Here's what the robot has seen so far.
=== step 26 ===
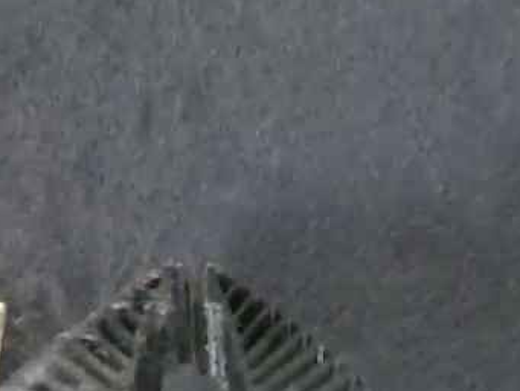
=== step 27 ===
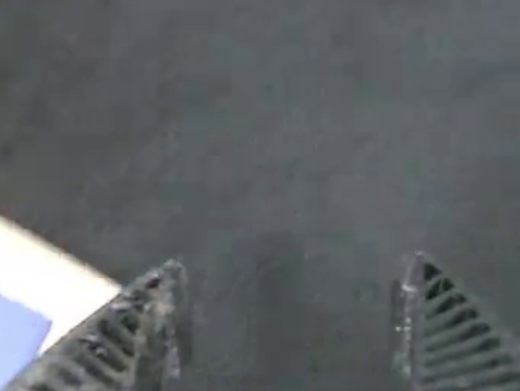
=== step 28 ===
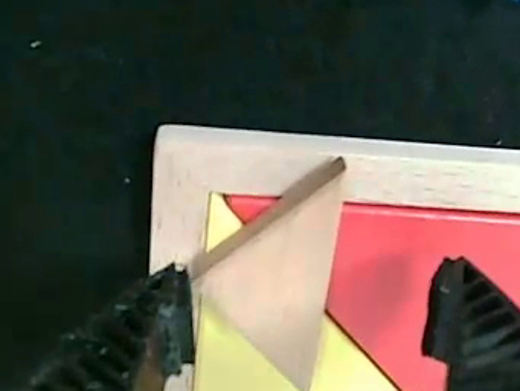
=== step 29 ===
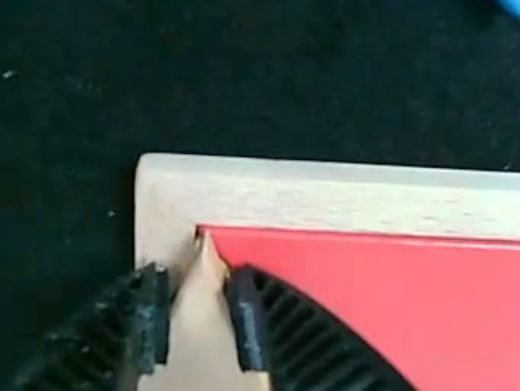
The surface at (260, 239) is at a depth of 4.8 in.
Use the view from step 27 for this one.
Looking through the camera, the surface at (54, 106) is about 5.8 in away.
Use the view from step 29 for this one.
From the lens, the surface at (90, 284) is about 5.2 in away.
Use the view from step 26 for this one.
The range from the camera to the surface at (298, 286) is 5.5 in.
